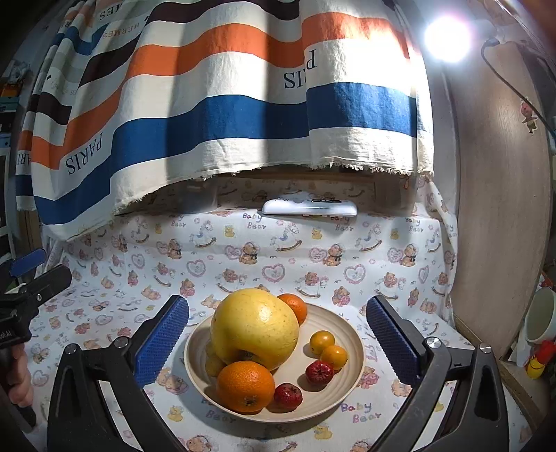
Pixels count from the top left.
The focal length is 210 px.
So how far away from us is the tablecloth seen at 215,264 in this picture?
Estimated at 13.2 inches.

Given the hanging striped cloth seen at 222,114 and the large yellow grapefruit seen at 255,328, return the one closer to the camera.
The large yellow grapefruit sits closer.

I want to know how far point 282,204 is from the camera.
Somewhere near 12.2 inches.

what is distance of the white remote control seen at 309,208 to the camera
It's about 11.8 inches away.

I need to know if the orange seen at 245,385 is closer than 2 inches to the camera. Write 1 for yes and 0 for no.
0

